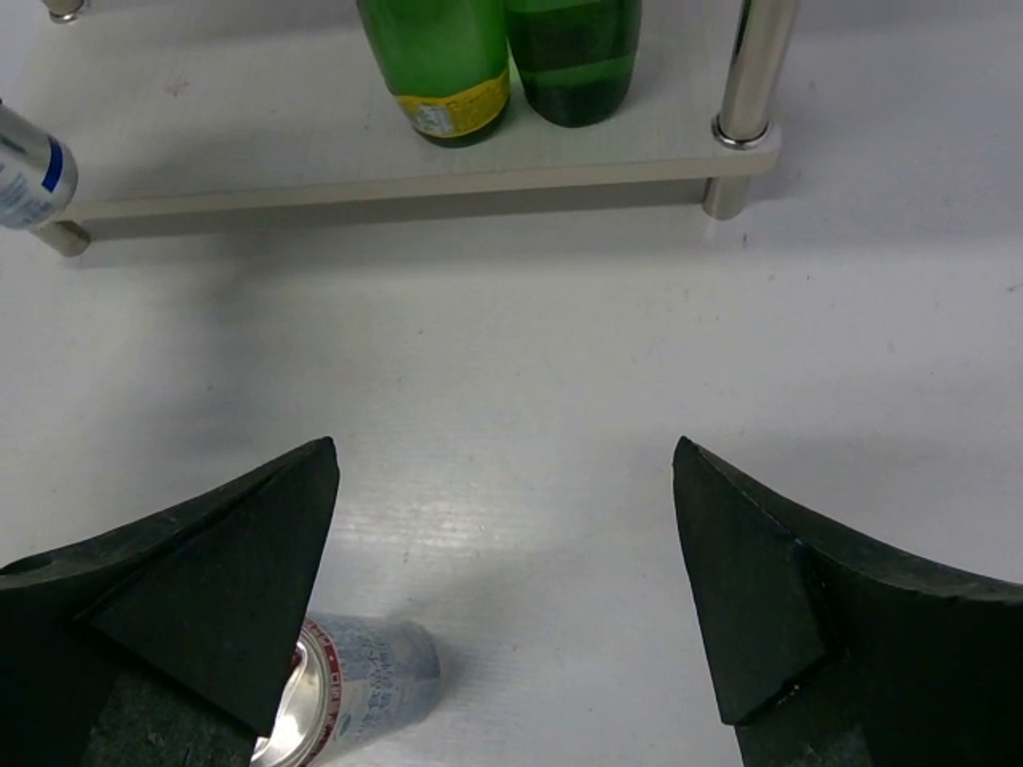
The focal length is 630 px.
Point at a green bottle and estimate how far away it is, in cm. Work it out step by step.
Position in the image: (438, 48)
Edges: (384, 73), (507, 73)
Size in pixels = 507 − 384 = 123 px
True size ≈ 6.2 cm
Depth = focal length × true size ÷ size in pixels = 630 × 6.2 ÷ 123 = 31.8 cm
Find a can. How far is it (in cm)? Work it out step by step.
Position in the image: (37, 163)
Edges: (39, 128), (39, 226)
Size in pixels = 226 − 128 = 98 px
True size ≈ 4.6 cm
Depth = focal length × true size ÷ size in pixels = 630 × 4.6 ÷ 98 = 29.6 cm
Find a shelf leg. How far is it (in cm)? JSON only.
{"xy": [729, 198], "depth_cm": 36.8}
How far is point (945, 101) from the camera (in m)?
0.396
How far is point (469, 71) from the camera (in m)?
0.307
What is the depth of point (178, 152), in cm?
38.4
